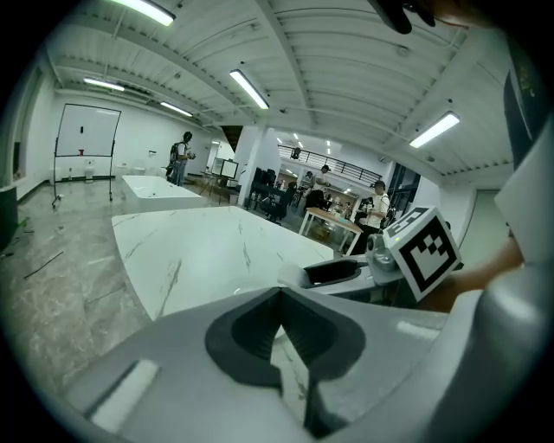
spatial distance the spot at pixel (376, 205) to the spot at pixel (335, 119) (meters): 2.2
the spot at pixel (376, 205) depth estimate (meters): 2.0
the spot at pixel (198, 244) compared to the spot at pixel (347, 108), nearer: spot at pixel (198, 244)
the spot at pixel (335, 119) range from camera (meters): 2.5
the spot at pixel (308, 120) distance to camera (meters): 2.6
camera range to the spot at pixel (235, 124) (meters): 3.8
